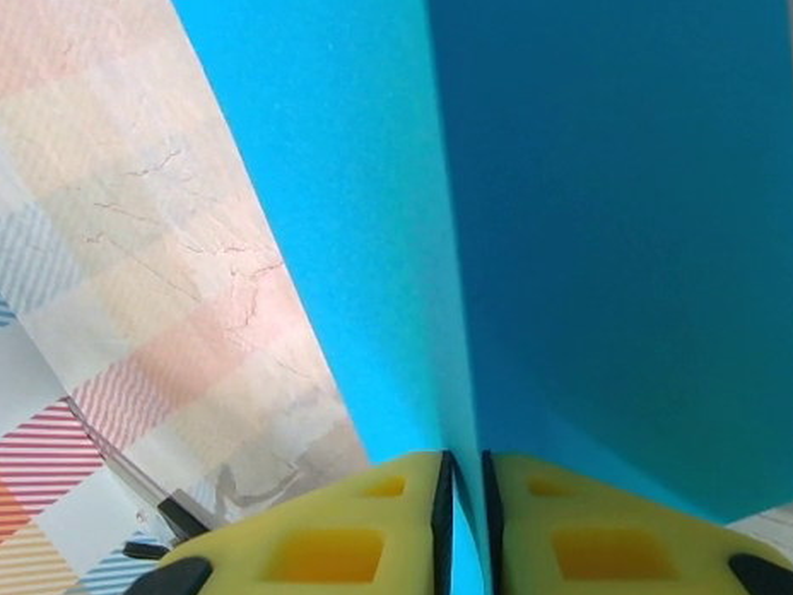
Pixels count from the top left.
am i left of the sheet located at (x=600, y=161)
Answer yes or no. yes
